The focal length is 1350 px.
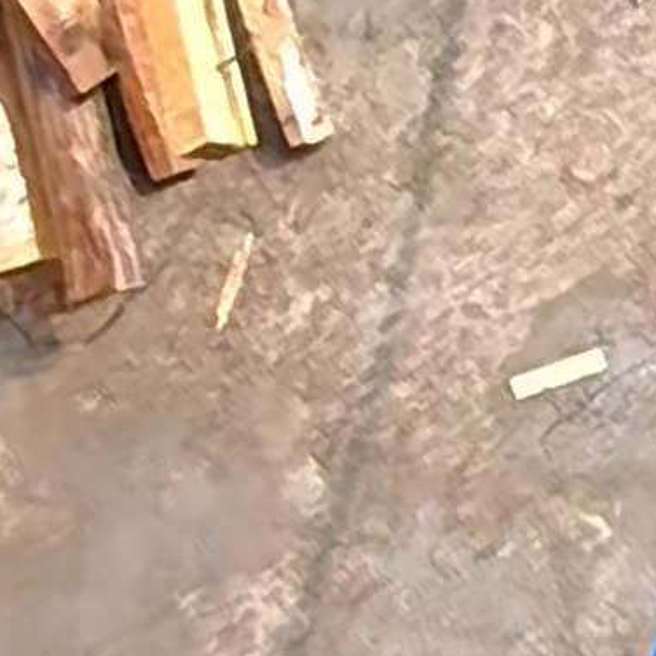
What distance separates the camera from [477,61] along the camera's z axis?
1.57 metres

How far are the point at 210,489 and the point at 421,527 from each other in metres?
0.23

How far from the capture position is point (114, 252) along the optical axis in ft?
4.10

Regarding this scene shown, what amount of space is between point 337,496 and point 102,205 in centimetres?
41.9

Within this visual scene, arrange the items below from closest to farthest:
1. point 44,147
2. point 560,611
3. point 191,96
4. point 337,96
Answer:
point 191,96 < point 44,147 < point 560,611 < point 337,96

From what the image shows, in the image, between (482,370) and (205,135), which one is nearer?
(205,135)

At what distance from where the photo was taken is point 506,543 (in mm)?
1436

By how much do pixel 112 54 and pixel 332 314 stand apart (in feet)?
1.40

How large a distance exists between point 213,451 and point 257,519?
0.280 feet

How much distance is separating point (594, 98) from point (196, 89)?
624 millimetres

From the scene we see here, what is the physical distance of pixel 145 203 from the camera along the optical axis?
59.64 inches

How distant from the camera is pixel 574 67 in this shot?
156.8 cm

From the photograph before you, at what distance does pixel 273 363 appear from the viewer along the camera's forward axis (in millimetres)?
1487

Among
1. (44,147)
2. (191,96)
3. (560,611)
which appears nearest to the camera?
(191,96)

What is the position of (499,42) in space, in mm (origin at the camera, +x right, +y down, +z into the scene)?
(201, -335, 1573)

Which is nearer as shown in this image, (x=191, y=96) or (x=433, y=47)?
(x=191, y=96)

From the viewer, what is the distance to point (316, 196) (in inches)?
60.38

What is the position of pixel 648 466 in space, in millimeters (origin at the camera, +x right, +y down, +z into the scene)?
(336, 144, 1464)

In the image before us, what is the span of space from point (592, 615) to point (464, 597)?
0.420ft

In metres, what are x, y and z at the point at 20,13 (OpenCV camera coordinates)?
(-0.283, -0.289, 1.208)

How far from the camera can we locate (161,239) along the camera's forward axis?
1.51 m

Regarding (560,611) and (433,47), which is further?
(433,47)

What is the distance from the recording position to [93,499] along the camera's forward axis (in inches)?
56.96
